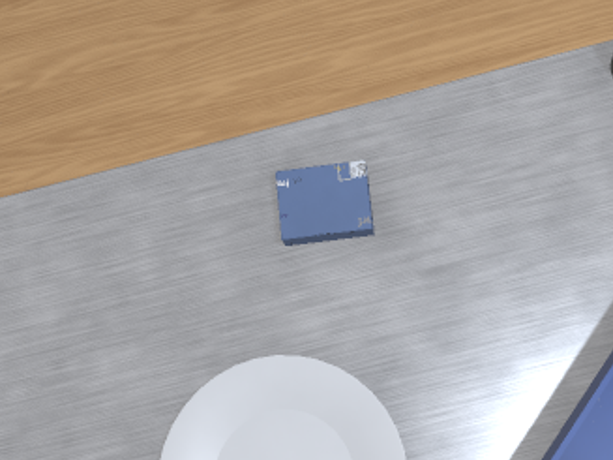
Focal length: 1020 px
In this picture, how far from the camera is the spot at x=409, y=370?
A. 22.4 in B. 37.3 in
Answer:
B. 37.3 in
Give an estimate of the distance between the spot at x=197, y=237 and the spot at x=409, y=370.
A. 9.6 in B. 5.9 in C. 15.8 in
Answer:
A. 9.6 in
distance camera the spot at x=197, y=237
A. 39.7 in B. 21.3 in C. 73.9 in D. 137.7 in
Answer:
A. 39.7 in
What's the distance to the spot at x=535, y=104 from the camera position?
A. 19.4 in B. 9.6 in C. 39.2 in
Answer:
C. 39.2 in
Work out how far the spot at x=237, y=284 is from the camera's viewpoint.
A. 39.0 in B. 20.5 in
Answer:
A. 39.0 in
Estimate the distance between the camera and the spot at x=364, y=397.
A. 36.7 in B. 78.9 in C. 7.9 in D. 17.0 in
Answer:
A. 36.7 in
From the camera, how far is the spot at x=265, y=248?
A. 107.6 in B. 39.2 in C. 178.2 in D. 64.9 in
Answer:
B. 39.2 in
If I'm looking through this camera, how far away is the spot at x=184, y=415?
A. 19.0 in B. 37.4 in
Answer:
B. 37.4 in
